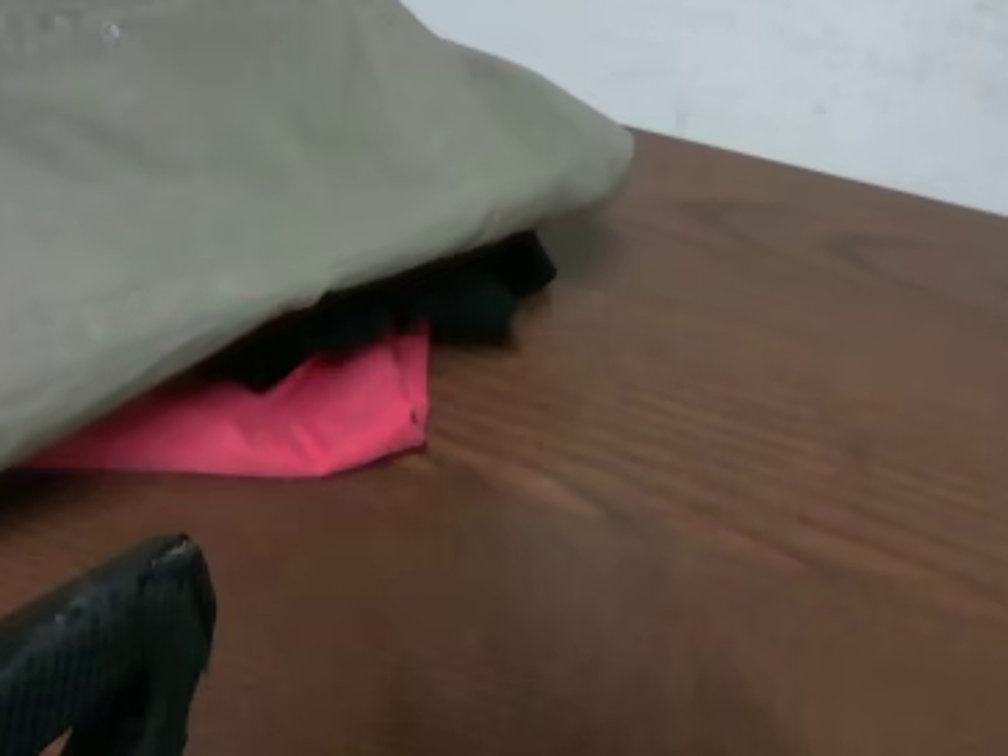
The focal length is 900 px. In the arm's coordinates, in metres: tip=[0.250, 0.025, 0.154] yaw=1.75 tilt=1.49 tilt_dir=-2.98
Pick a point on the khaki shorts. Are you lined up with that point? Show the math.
Khaki shorts: at (51, 175)
Spot straight below the gripper: below the picture
Gap right in the picture ≈ -0.170 m
Gap up in the picture ≈ 0.188 m
Picture right, in the arm's axes = (cos(yaw), sin(yaw)) = (cos(1.75), sin(1.75)) = (-0.178, 0.984)
Picture up, in the arm's axes = (-sin(yaw), cos(yaw)) = (-0.984, -0.178)
Move = gap right × picture right + gap up × picture up = -0.170 × (-0.178, 0.984) + 0.188 × (-0.984, -0.178) = (-0.155, -0.201) m
Target = tip + move = (0.250, 0.025) + (-0.155, -0.201) = (0.095, -0.176) m
Distance to move = √((-0.155)² + (-0.201)²) = 0.254 m
Lined up (within 0.02 m)? 0.254 ≥ 0.02, so no
